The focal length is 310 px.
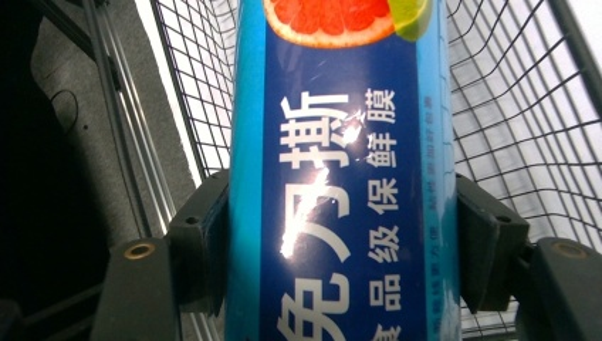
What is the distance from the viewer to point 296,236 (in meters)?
0.06

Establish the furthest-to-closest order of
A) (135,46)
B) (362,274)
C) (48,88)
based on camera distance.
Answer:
(48,88) > (135,46) > (362,274)

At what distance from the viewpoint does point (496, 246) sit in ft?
0.23

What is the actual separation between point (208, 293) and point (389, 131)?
0.06m

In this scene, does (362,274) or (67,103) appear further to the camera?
(67,103)

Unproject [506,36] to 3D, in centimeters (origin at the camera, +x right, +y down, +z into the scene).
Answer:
(12.2, -8.0, 18.2)

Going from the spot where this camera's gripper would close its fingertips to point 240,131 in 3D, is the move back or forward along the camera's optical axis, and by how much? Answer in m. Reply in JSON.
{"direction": "back", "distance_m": 0.043}

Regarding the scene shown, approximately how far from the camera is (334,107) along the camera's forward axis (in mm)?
64

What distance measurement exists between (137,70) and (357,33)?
4.507 ft

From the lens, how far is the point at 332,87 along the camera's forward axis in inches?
2.55

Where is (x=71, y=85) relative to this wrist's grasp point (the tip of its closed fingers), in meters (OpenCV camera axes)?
(-1.039, -0.388, 1.256)

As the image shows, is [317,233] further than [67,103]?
No

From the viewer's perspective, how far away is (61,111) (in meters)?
1.40

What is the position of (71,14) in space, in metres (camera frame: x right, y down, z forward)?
(-0.958, -0.650, 1.276)

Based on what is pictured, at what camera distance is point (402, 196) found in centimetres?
6.3

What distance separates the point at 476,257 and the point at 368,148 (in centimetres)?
4.1

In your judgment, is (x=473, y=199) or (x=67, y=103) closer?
(x=473, y=199)

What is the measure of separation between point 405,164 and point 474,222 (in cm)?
2.8

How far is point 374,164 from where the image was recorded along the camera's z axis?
0.207 feet

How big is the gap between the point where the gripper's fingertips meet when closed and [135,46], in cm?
137.2

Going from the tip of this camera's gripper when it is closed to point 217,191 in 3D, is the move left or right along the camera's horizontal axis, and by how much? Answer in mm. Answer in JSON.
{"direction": "left", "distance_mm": 32}

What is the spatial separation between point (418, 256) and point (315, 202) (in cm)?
2.4

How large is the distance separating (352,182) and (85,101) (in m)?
1.62

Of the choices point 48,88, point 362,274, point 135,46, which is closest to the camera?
point 362,274

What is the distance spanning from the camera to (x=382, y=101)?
2.52 inches

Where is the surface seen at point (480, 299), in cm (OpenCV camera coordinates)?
(4.4, 3.1, 7.4)

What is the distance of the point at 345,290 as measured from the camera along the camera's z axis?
6.2 centimetres
